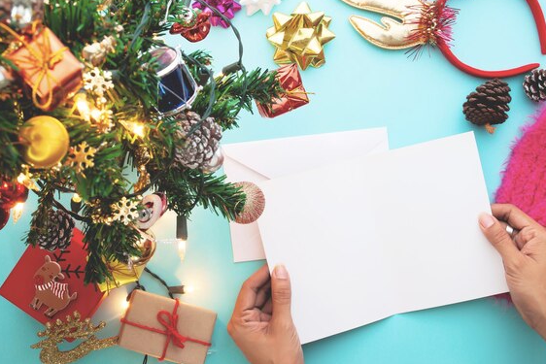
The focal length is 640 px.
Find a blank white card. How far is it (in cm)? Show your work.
Position in the image: (381, 235)
Opposite edges: (268, 262), (488, 210)
Size in the image = sqrt((488 - 268)**2 + (262 - 210)**2) = 226 px
Physical size ~ 28.3 cm
Depth = focal length * physical size / size in the image = 640 * 28.3 / 226 = 80.1 cm
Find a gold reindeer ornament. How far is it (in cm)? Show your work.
Position in the image: (68, 332)
Opposite edges: (39, 355), (105, 325)
Size in the image = sqrt((105 - 39)**2 + (355 - 325)**2) = 72 px
Physical size ~ 8.7 cm
Depth = focal length * physical size / size in the image = 640 * 8.7 / 72 = 77.3 cm
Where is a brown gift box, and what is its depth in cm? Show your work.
Position in the image: (159, 331)
Opposite edges: (123, 317), (211, 341)
Size in the image = sqrt((211 - 123)**2 + (341 - 317)**2) = 91 px
Physical size ~ 10.9 cm
Depth = focal length * physical size / size in the image = 640 * 10.9 / 91 = 76.7 cm
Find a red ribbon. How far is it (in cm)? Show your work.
Position in the image: (168, 330)
Opposite edges: (122, 317), (208, 347)
Size in the image = sqrt((208 - 122)**2 + (347 - 317)**2) = 91 px
Physical size ~ 10.9 cm
Depth = focal length * physical size / size in the image = 640 * 10.9 / 91 = 76.7 cm
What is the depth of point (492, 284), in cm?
79.4
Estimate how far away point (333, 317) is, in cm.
79.5
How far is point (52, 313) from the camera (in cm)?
76.6
